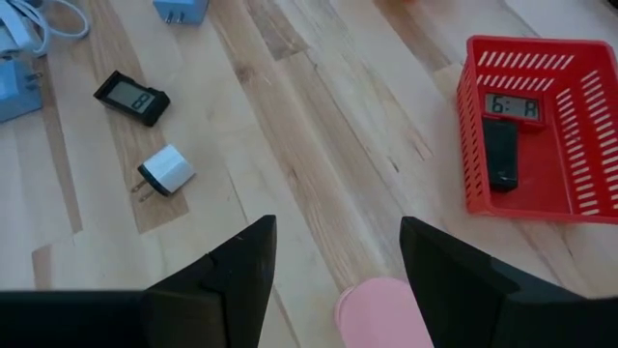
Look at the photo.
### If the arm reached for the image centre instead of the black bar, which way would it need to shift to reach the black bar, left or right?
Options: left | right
right

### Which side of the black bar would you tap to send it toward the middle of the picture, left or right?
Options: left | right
right

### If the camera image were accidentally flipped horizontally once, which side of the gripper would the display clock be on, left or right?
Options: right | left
left

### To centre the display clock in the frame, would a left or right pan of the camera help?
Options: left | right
right

